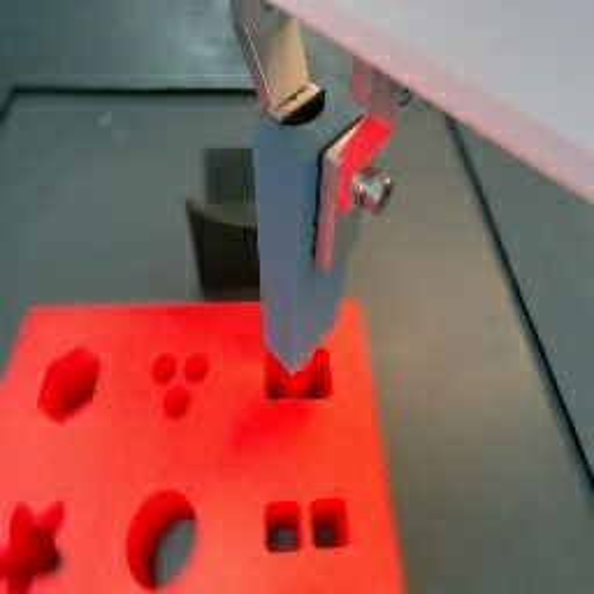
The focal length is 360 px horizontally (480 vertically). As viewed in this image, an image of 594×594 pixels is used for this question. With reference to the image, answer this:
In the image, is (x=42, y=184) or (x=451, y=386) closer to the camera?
(x=451, y=386)

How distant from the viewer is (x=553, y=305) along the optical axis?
0.309 metres

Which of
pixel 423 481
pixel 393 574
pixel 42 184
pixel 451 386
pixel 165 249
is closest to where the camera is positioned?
pixel 393 574

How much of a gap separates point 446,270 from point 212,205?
0.230m

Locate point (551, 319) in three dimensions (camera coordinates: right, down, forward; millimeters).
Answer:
(221, 12, 304)

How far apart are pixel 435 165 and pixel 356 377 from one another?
0.860ft

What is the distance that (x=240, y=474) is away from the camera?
0.661ft

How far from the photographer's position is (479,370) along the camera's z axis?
0.294 metres

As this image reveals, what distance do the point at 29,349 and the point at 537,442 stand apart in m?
0.358

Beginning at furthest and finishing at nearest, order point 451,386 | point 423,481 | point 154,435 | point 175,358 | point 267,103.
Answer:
point 451,386, point 423,481, point 175,358, point 154,435, point 267,103

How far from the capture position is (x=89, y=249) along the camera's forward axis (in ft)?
1.091

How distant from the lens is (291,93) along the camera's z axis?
0.125 m

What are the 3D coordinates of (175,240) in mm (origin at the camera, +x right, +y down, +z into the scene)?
(-108, -42, 342)

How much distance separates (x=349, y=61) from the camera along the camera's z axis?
0.448 metres

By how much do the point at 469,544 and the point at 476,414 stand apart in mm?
73

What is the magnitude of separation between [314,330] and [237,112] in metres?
0.322

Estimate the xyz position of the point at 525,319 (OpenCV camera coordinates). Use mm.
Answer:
(208, 13, 319)

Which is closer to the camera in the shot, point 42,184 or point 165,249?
point 165,249

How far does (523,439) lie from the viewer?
26.9 centimetres

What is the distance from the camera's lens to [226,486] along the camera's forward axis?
198 millimetres

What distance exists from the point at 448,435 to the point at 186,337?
0.646ft

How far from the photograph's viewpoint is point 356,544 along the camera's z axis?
0.188 m

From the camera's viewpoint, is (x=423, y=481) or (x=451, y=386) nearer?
(x=423, y=481)
